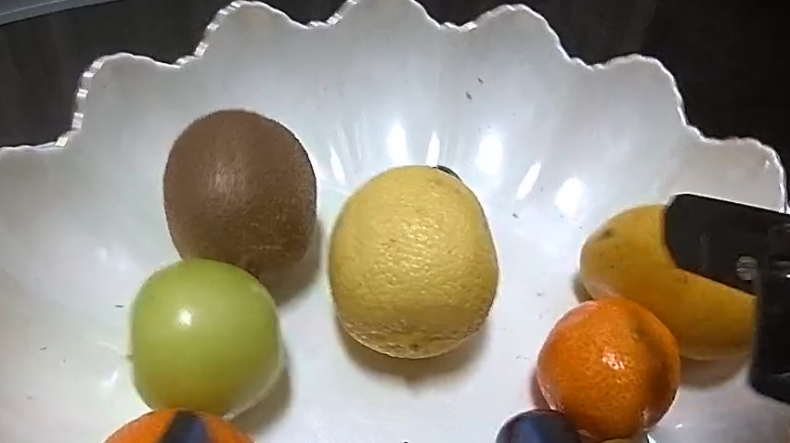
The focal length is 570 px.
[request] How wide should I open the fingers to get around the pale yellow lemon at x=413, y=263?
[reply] 50 mm
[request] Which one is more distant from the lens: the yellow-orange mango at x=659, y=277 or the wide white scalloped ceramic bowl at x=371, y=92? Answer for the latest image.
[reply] the wide white scalloped ceramic bowl
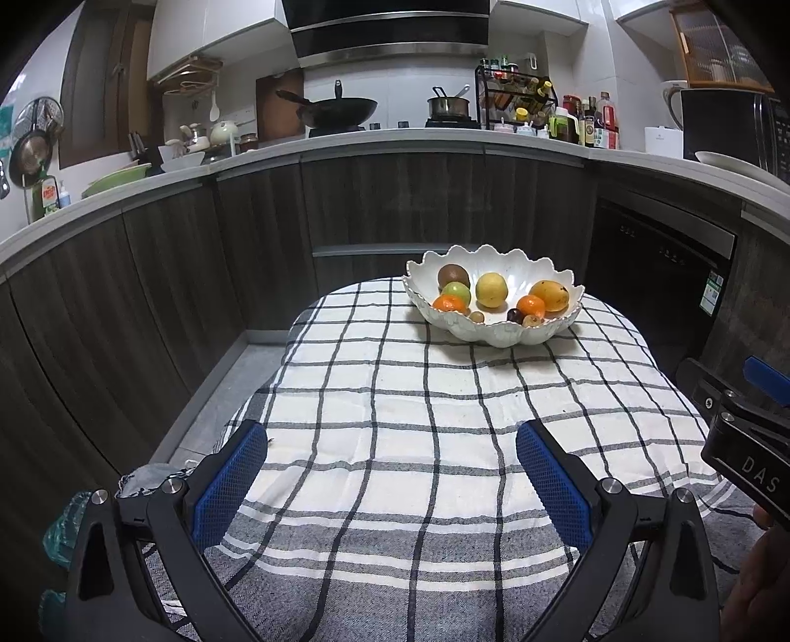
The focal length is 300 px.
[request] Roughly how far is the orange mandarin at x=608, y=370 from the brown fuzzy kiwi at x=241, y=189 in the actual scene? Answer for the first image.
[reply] 123 mm
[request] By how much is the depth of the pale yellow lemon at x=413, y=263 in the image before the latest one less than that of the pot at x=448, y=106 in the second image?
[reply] 734 mm
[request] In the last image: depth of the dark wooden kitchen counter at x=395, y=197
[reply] 898 mm
